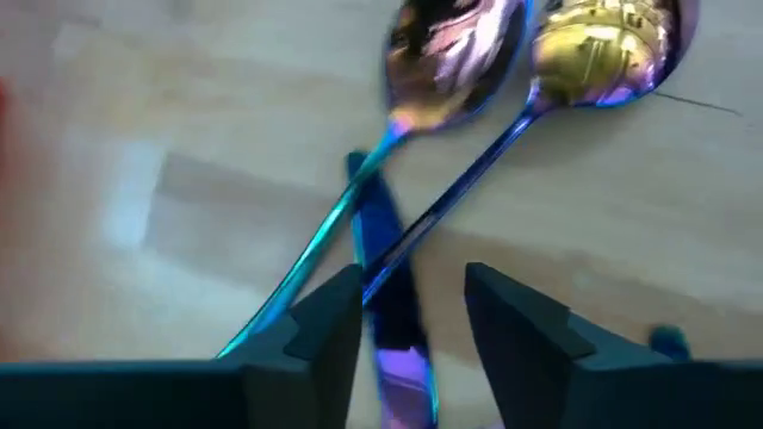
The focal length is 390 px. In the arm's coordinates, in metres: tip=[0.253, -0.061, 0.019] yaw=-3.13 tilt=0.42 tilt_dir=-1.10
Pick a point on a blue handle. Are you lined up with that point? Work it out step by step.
Blue handle: at (388, 268)
Spot straight below the gripper: (428, 269)
Offset right in the picture ≈ -0.014 m
Offset up in the picture ≈ 0.000 m
Picture right, in the arm's axes = (cos(yaw), sin(yaw)) = (cos(-3.13), sin(-3.13)) = (-1.000, -0.012)
Picture up, in the arm's axes = (-sin(yaw), cos(yaw)) = (0.012, -1.000)
Move = offset right × picture right + offset up × picture up = -0.014 × (-1.000, -0.012) + 0.000 × (0.012, -1.000) = (0.014, 0.000) m
Goal = tip + move = (0.253, -0.061) + (0.014, 0.000) = (0.267, -0.061) m
Distance to move = √(0.014² + 0.000²) = 0.014 m
Lined up (within 0.02 m)? 0.014 < 0.02, so yes
